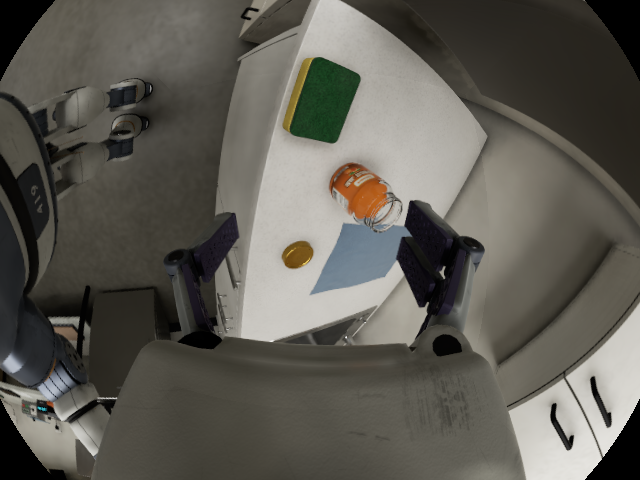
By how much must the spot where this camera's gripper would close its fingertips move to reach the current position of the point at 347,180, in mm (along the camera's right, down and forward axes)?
(38, -78, 160)

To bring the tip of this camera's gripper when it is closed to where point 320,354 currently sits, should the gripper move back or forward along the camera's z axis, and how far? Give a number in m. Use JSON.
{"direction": "back", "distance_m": 0.089}

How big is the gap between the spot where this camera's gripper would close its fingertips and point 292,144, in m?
0.174

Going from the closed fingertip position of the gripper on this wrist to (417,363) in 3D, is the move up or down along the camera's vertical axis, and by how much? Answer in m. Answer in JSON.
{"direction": "down", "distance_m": 0.030}

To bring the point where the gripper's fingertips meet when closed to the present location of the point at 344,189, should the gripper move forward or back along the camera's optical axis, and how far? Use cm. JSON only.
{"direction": "forward", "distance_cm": 16.2}

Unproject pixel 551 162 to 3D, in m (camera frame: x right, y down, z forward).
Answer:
(0.634, -0.212, 0.312)

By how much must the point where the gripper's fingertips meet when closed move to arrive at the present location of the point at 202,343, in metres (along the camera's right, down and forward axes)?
(-0.034, 0.035, -0.080)

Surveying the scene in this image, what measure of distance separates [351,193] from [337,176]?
4.2cm

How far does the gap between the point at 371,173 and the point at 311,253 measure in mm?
184

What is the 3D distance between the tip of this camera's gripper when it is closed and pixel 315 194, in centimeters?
20.9

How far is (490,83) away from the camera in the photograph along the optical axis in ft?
0.458

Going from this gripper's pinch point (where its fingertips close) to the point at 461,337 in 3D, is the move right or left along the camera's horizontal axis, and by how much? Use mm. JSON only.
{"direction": "right", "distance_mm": 34}

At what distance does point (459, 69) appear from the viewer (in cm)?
31.8

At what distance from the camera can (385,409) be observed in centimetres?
2.6

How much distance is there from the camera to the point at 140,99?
1.808 feet

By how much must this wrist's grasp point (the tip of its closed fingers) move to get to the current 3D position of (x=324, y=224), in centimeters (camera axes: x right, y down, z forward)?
(0.8, -2.2, 25.4)

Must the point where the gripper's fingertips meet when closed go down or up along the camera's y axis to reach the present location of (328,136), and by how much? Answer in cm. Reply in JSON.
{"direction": "up", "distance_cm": 11.8}

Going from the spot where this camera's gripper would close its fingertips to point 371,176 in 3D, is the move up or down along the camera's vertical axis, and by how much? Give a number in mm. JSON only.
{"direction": "up", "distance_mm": 82}

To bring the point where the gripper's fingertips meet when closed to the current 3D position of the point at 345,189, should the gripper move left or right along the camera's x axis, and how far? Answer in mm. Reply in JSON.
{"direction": "right", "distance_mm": 35}

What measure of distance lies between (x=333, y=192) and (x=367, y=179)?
0.060m
